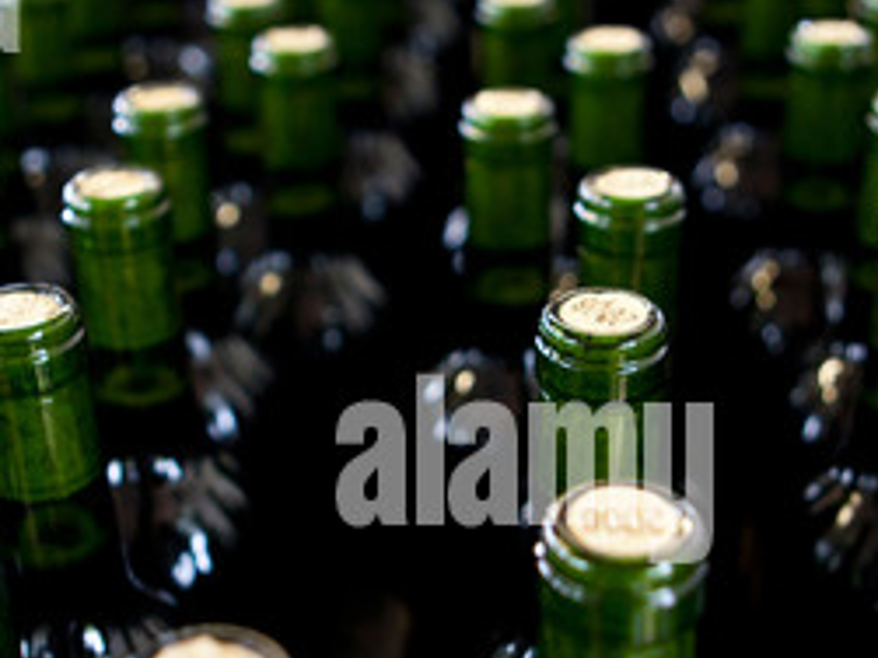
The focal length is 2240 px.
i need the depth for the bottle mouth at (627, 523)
332 mm.
